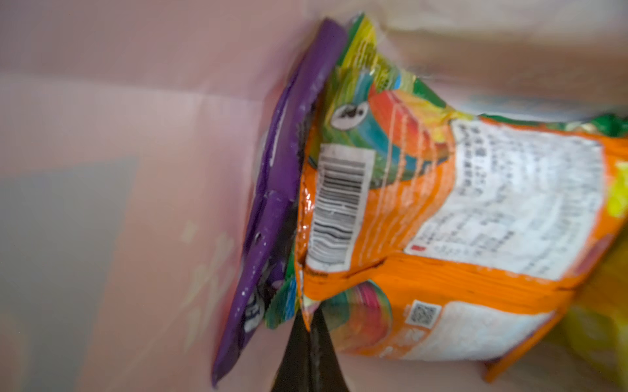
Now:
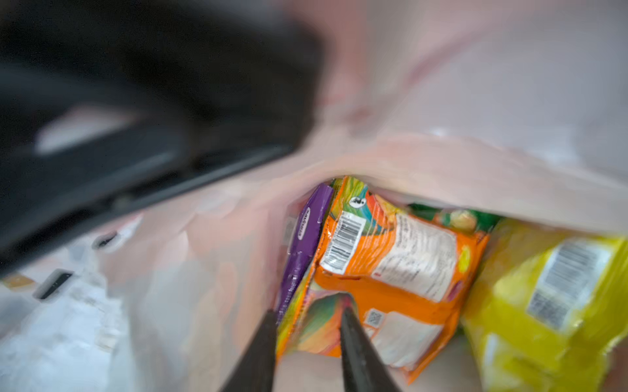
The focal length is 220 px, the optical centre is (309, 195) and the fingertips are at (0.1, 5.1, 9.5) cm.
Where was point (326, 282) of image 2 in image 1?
[320, 290]
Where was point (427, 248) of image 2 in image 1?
[537, 184]
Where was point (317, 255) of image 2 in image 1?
[299, 247]
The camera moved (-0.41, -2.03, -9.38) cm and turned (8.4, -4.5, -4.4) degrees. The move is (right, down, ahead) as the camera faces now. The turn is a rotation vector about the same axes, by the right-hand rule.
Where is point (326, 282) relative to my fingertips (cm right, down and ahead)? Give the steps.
Same point in image 1: (320, 290)
Lens distortion: small
Corrected for the turn = (320, 290) rotated by (-8.4, 4.5, 4.4) degrees = (330, 333)
Shift in y = 333 − 282 = 51 px
Pixels from centre = 333 − 195 = 138 px
Depth = (focal length × move down − pixels from centre × move ahead) ÷ shift = (220 × (-2.03) − 138 × (-9.38)) ÷ 51 = (-446.6 − (-1294.44)) ÷ 51 = 847.84 ÷ 51 = 16.6 cm
Right of the camera ≈ 1.3 cm
Down from the camera ≈ 6.1 cm
Offset = (right, down, depth) − fingertips = (1.3, 6.1, 16.6) − (0.1, 5.1, 9.5) = (1.2, 1.0, 7.1) cm
Between the fingers? no
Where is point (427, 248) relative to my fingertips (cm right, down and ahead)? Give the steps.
Same point in image 1: (537, 184)
Lens distortion: small
Corrected for the turn = (537, 184) rotated by (-8.4, 4.5, 4.4) degrees = (578, 237)
Shift in x = 578 − 427 = 151 px
Pixels from centre = 578 − 309 = 269 px
Depth = (focal length × move right − pixels from centre × move ahead) ÷ shift = (220 × (-0.41) − 269 × (-9.38)) ÷ 151 = (-90.2 − (-2523.22)) ÷ 151 = 2433.02 ÷ 151 = 16.1 cm
Right of the camera ≈ 8.7 cm
Down from the camera ≈ 3.7 cm
Offset = (right, down, depth) − fingertips = (8.7, 3.7, 16.1) − (0.1, 5.1, 9.5) = (8.6, -1.4, 6.6) cm
Between the fingers? no
